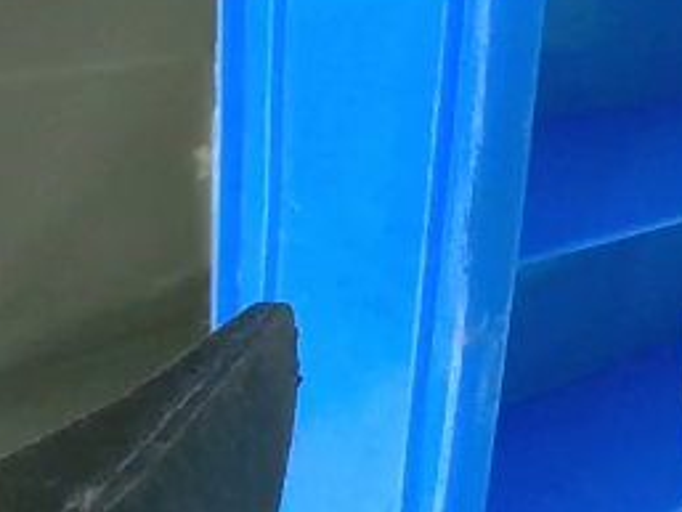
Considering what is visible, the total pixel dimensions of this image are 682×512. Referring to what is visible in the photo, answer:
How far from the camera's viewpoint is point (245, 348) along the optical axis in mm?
126

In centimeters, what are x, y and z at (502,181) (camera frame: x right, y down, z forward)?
(2.4, -1.1, 16.7)

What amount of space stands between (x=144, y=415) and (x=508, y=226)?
0.078 meters

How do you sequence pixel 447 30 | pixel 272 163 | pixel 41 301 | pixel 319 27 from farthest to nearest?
1. pixel 41 301
2. pixel 272 163
3. pixel 319 27
4. pixel 447 30

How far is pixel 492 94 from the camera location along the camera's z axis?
159 mm

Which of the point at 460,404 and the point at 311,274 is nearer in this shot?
the point at 460,404

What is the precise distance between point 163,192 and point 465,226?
0.441 meters

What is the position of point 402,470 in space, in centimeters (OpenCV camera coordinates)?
(1.1, 3.7, 20.0)

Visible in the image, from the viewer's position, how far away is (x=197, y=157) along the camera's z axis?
59.8 cm

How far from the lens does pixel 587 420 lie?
30.7 cm

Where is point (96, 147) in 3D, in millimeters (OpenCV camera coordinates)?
(-113, -52, 563)

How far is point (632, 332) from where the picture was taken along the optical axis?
1.071 feet

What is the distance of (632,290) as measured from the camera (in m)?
0.319

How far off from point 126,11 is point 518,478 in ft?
1.109

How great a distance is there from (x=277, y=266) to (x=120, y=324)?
39.9 cm

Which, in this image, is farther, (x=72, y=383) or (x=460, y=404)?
(x=72, y=383)

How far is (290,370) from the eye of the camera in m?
0.147

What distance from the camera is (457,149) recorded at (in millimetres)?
169

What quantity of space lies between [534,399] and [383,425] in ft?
0.399

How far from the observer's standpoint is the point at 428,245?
0.586ft

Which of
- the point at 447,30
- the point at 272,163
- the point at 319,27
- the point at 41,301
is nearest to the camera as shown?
the point at 447,30

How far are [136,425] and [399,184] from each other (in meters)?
0.089
